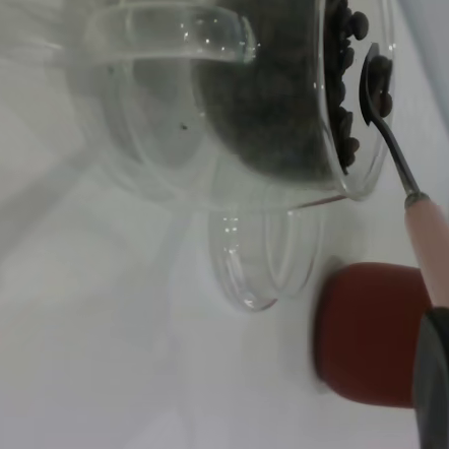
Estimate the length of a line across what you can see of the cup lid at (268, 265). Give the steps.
Actual span ≈ 5.4 cm
Edge pixels: (265, 213), (272, 306)
Span in the image = sqrt((272 - 265)^2 + (306 - 213)^2) = 93 px
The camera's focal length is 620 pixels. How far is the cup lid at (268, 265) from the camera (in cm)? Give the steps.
Depth = focal length * actual span / span in the image = 620 * 5.4 / 93 = 36.0 cm
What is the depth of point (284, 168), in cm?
19.8
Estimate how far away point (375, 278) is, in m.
0.401
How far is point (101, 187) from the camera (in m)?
0.217
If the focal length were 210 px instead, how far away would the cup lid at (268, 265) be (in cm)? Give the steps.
Depth = focal length * actual span / span in the image = 210 * 5.4 / 93 = 12.2 cm
